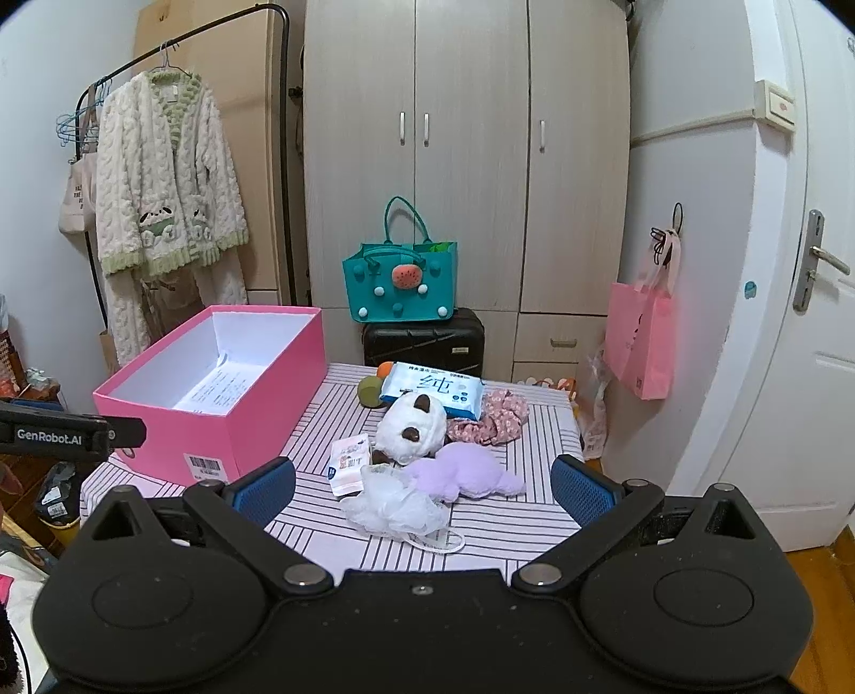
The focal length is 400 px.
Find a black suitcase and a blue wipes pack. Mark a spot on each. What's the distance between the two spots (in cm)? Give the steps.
Black suitcase: at (452, 345), depth ≈ 111.8 cm
Blue wipes pack: at (458, 391), depth ≈ 49.7 cm
Gap in the image plane ≈ 10.7 cm
Depth gap = 111.8 - 49.7 = 62.1 cm
Distance = sqrt(gap in the image plane^2 + depth gap^2) = sqrt(10.7^2 + 62.1^2) = 63.0 cm
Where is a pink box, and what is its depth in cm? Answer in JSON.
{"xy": [220, 394], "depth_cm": 54.8}
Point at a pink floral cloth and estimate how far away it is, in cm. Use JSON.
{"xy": [503, 410], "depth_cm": 47.3}
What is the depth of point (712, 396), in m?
0.680
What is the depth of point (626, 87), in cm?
89.6
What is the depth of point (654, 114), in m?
0.856
